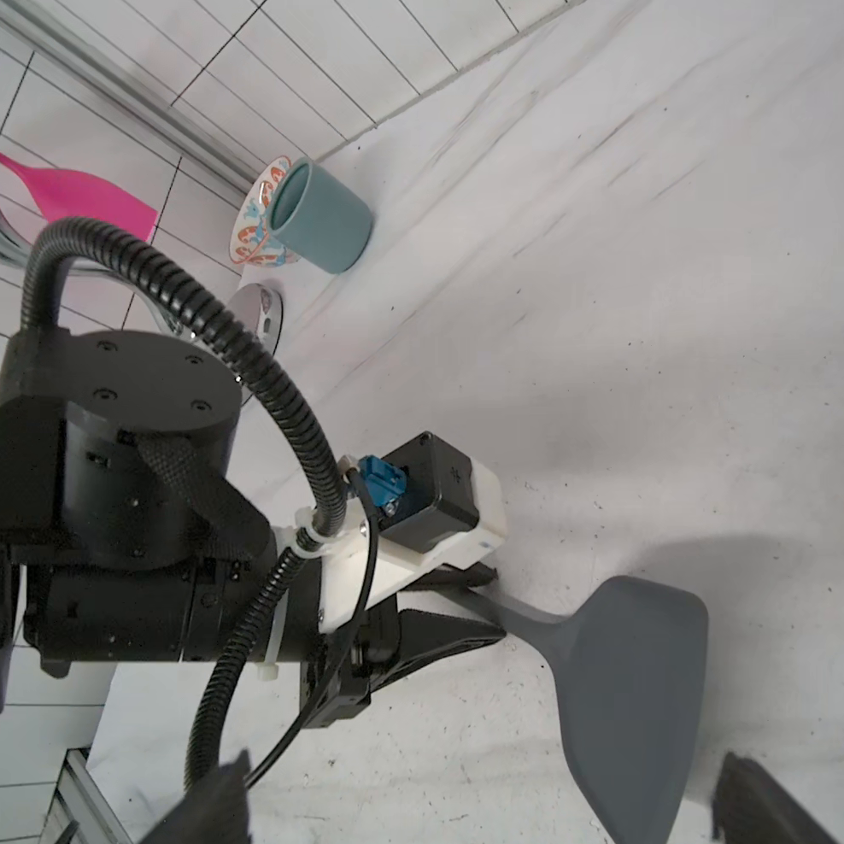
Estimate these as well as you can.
- left or right the blade at column 635, row 709: right
- axial distance tip to the blade at column 635, row 709: 4.3 inches
